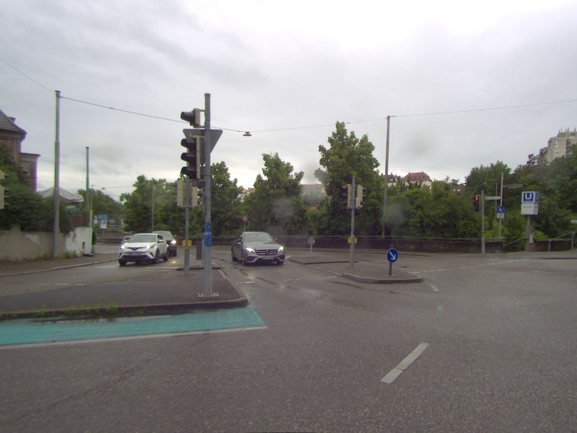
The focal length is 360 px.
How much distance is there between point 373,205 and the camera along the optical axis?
27007 mm

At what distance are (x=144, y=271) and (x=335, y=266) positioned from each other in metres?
6.77

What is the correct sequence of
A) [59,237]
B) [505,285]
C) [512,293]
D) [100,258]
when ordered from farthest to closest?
[59,237] → [100,258] → [505,285] → [512,293]

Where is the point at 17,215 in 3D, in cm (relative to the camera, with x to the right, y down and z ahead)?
(-1317, -2, 1722)

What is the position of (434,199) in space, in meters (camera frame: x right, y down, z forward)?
(9.90, -1.11, 24.08)

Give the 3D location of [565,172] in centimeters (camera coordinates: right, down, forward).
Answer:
(5098, -775, 6553)

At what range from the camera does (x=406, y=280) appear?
31.6 feet

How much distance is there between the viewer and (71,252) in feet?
71.2

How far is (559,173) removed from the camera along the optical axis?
214 ft

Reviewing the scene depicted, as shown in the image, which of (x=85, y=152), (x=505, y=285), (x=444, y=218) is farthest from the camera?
(x=85, y=152)

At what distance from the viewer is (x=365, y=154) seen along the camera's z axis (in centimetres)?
2892

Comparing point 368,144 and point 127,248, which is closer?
point 127,248

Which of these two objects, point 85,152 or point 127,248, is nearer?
point 127,248

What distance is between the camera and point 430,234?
76.4 feet

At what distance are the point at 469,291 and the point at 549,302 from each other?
4.77ft

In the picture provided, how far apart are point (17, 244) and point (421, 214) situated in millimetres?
23308

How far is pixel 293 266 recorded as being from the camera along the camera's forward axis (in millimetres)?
13501

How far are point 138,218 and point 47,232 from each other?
3610cm

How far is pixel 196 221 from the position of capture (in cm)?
4827

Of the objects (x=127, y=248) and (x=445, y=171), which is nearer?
(x=127, y=248)

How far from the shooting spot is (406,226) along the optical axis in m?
24.6

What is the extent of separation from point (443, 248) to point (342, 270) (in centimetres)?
1270

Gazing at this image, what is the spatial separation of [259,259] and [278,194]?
20.6 m
